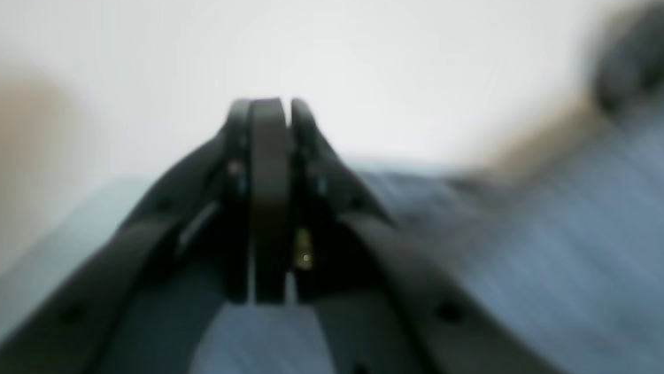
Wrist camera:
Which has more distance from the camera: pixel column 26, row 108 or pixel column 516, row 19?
pixel column 516, row 19
